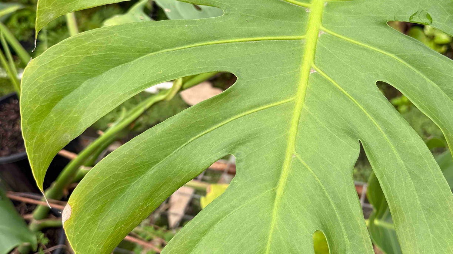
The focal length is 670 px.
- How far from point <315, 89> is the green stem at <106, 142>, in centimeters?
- 31.5 cm.
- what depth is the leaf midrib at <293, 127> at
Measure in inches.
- 21.2 in.
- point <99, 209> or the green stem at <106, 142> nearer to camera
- Point <99, 209>.
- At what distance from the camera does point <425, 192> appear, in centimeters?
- 49.3 cm.
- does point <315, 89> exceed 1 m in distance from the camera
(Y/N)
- N.
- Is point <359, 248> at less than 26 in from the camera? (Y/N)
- Y.
